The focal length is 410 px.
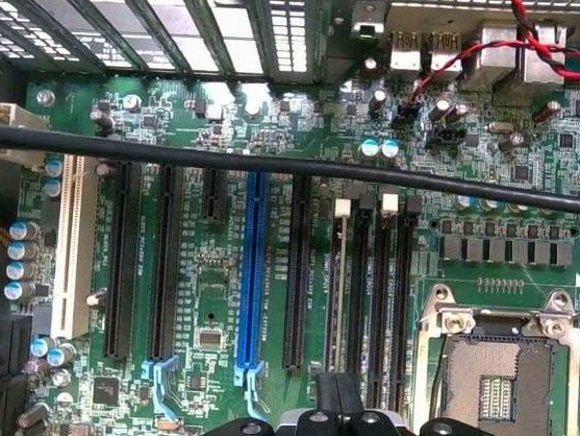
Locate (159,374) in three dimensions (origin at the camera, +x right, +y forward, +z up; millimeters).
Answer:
(-56, 176, -68)

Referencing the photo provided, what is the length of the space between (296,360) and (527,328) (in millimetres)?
108

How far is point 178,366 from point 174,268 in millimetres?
46

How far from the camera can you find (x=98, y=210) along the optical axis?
0.644 ft

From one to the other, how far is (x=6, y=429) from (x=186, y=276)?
10.2cm

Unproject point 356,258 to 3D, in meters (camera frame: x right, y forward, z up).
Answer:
(0.031, 0.189, -0.019)

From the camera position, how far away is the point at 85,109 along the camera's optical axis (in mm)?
201

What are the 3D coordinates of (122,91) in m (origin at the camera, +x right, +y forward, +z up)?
(-0.081, 0.202, 0.061)

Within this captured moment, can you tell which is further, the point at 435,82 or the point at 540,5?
the point at 435,82

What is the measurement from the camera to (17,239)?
0.624 ft

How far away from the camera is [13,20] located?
0.159m

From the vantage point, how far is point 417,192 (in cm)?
19.1

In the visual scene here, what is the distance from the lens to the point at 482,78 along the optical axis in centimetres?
18.0

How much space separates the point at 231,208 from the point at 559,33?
157 millimetres

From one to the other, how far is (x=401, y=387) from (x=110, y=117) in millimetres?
187

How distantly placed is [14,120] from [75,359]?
11.0 cm

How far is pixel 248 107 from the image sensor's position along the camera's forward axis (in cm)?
19.6

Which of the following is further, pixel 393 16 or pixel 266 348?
pixel 266 348

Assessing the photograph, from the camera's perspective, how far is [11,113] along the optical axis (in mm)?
178

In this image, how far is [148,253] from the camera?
0.195 m
